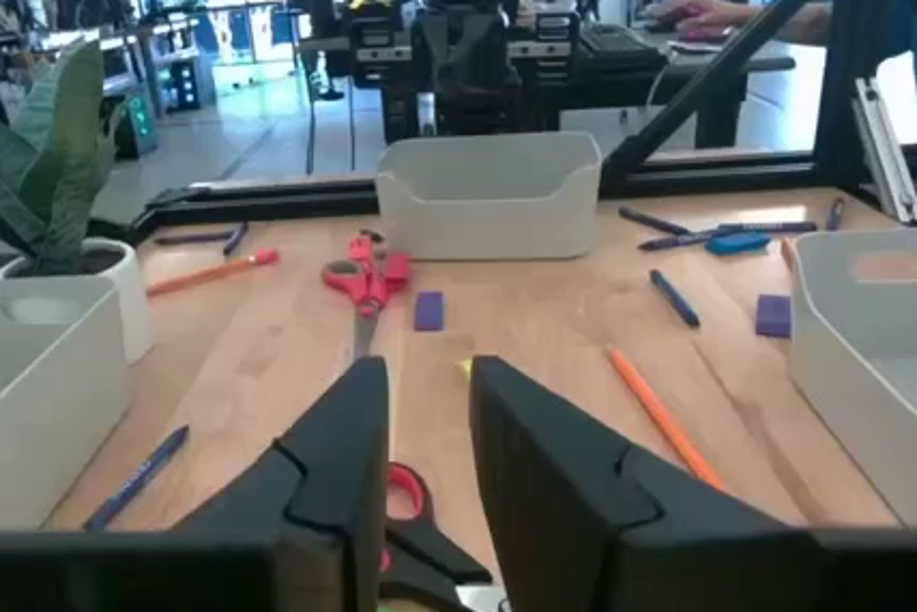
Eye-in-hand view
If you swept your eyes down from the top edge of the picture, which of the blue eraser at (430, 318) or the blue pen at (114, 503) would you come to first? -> the blue eraser
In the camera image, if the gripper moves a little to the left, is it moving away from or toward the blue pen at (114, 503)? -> toward
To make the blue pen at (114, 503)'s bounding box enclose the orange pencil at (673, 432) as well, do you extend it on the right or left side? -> right
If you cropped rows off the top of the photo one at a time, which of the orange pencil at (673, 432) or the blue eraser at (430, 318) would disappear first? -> the blue eraser
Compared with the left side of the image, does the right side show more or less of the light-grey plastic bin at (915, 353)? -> more
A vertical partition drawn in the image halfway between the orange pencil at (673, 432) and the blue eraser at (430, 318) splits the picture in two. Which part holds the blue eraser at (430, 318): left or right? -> left
